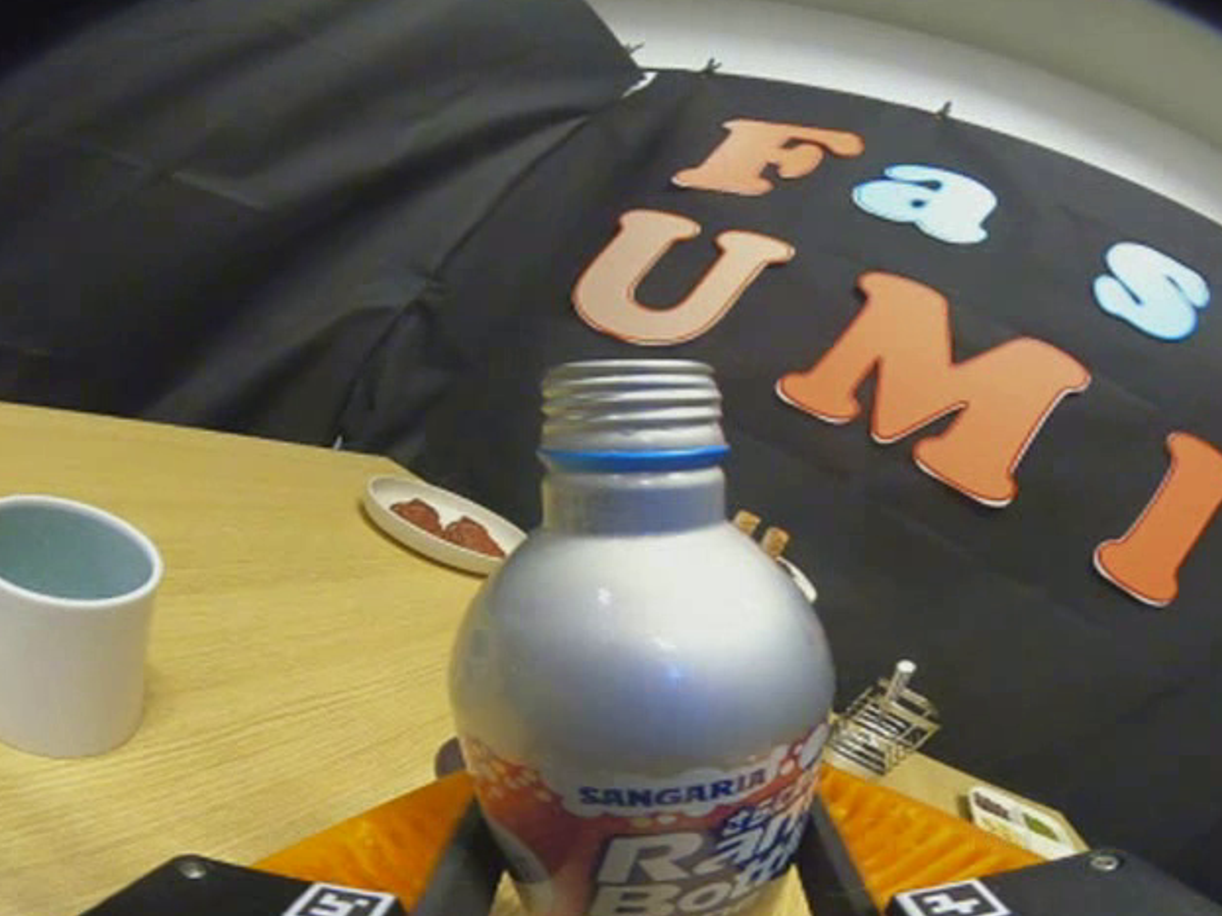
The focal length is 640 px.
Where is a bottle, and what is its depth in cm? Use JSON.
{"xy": [644, 660], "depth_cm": 8.5}
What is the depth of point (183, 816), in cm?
18.2
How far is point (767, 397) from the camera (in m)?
0.849
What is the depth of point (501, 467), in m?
0.972
